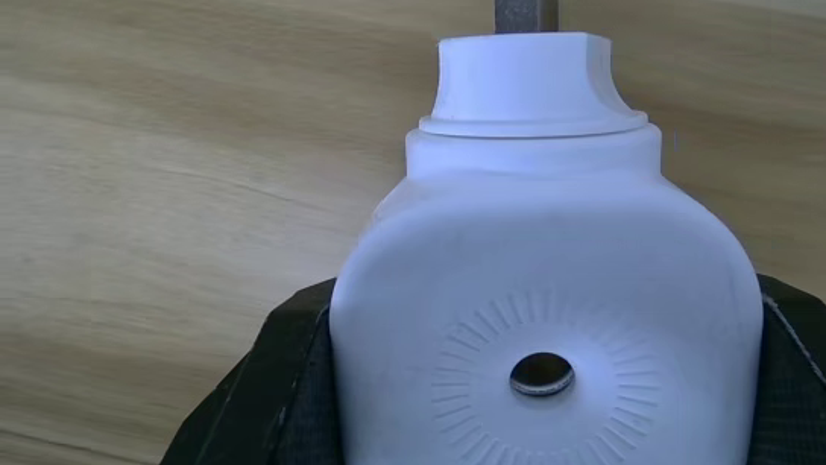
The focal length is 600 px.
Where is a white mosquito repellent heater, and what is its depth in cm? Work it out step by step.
Position in the image: (541, 376)
Opposite edges: (362, 238), (734, 238)
Apparent size = 734 - 362 = 372 px
True size ≈ 4.7 cm
Distance from the camera = focal length × true size / apparent size = 600 × 4.7 / 372 = 7.6 cm
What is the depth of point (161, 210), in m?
0.12
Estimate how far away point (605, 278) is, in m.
0.07
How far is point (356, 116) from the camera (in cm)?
11.5
